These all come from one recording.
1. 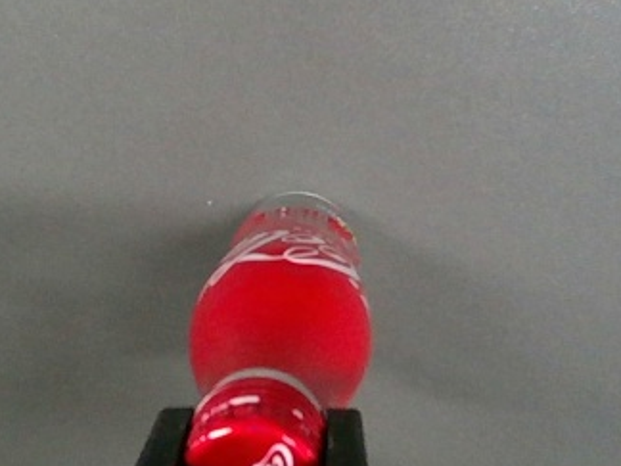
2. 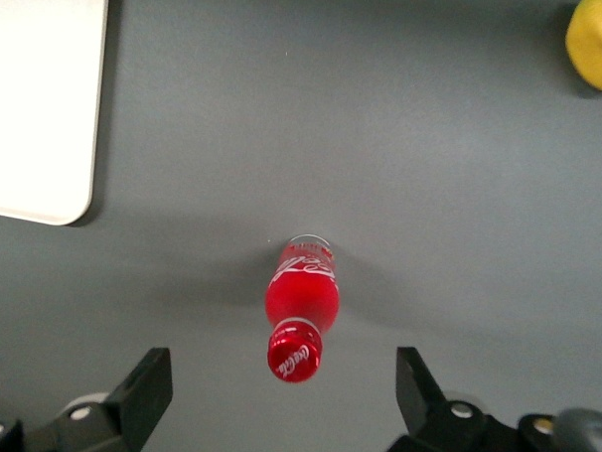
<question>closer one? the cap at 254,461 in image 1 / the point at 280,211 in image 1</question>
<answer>the cap at 254,461 in image 1</answer>
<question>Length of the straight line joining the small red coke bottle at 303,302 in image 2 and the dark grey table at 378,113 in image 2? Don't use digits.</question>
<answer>twenty centimetres</answer>
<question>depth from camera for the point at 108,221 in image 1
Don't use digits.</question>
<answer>thirty-one centimetres</answer>
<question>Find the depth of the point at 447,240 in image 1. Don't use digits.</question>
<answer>thirty-one centimetres</answer>
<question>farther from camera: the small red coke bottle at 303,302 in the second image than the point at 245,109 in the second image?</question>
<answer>no</answer>
